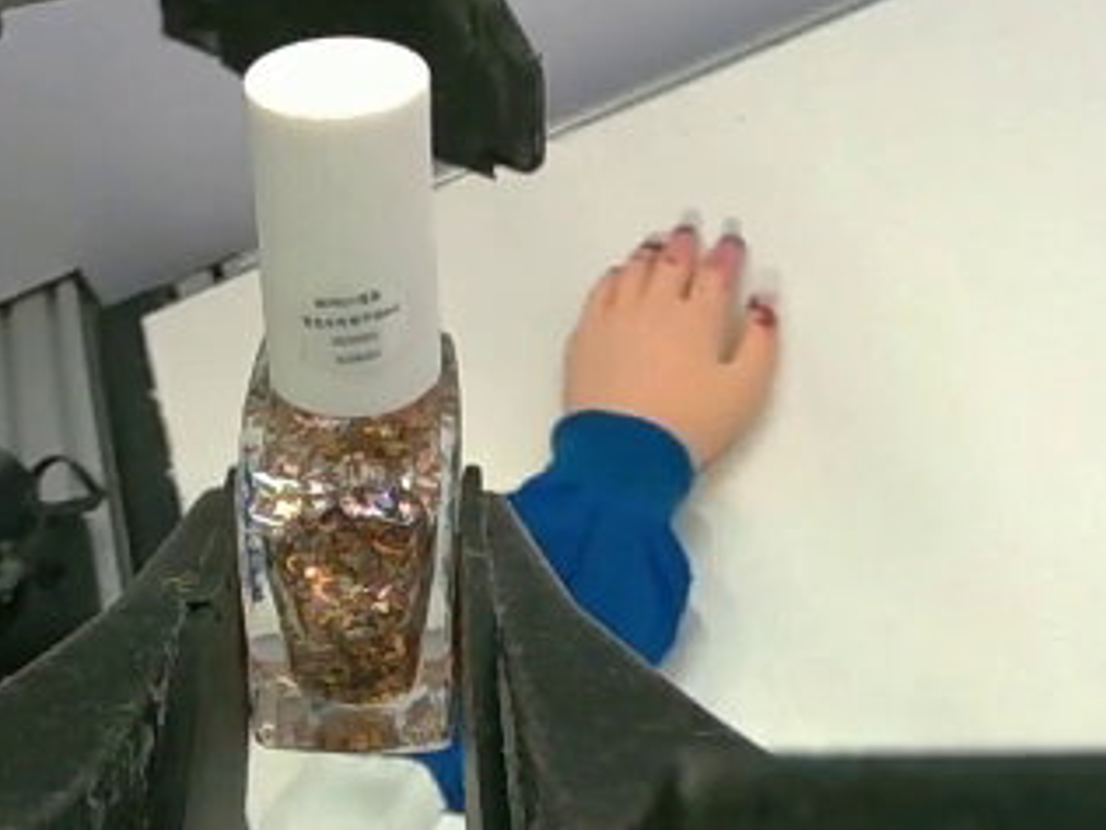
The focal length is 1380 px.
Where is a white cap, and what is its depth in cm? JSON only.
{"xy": [334, 106], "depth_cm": 10.6}
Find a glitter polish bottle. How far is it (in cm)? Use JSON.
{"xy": [351, 436], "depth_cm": 12.3}
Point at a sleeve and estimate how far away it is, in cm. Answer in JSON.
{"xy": [614, 481], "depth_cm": 53.0}
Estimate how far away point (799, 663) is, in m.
0.509
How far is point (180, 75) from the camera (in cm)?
75.5
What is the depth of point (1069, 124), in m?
0.664
